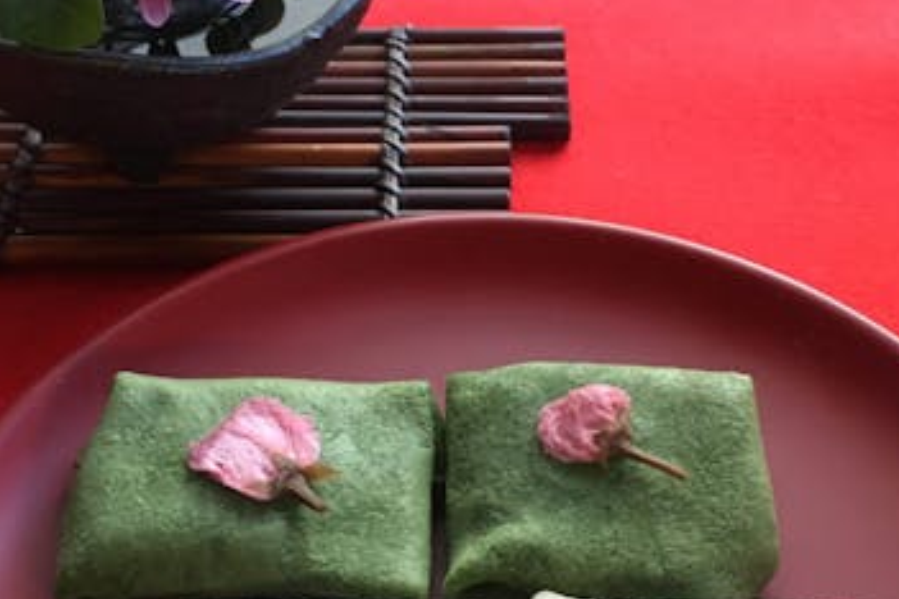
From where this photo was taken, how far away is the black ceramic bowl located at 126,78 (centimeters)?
Looks like 52.0 centimeters.
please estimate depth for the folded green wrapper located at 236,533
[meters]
Looks like 0.458 meters.
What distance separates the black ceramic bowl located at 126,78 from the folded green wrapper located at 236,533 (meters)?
I get 0.119 meters.
